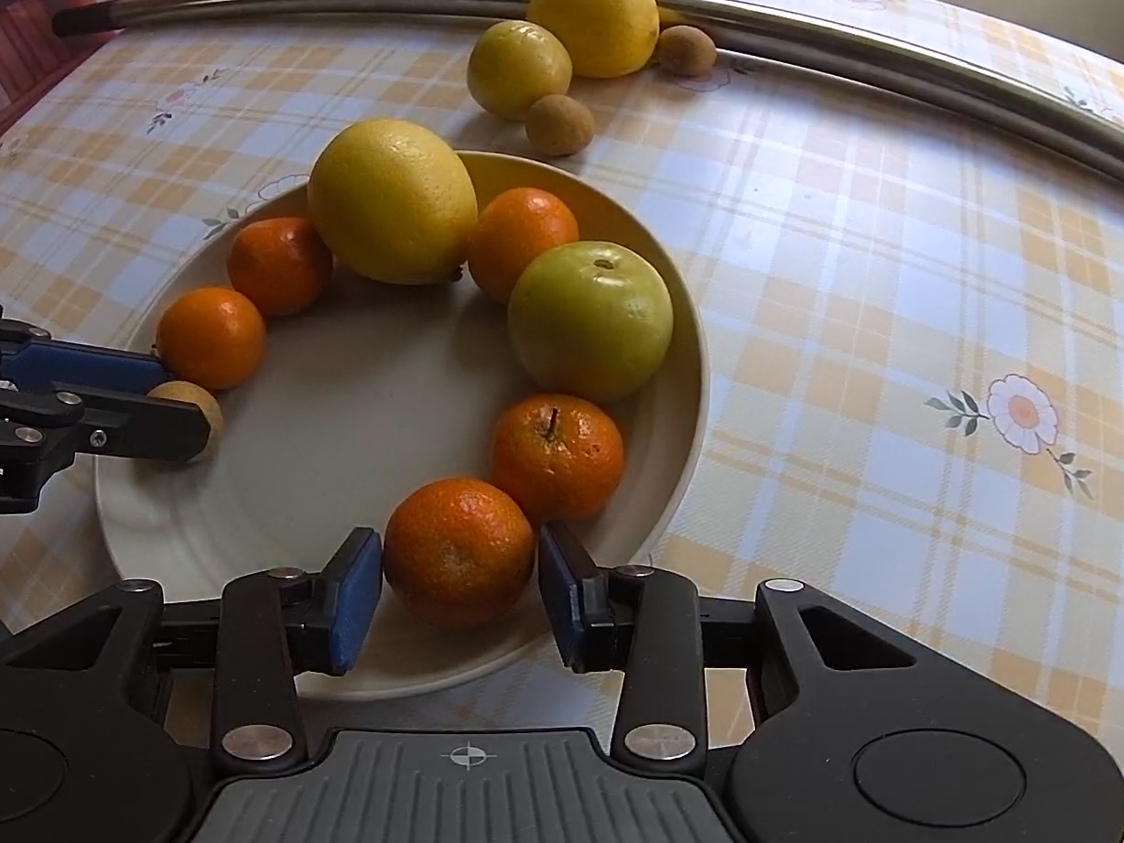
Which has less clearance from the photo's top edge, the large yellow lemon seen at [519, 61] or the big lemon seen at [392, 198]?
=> the large yellow lemon
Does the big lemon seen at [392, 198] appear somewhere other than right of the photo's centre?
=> yes
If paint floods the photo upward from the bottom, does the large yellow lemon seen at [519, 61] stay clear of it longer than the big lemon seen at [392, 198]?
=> yes
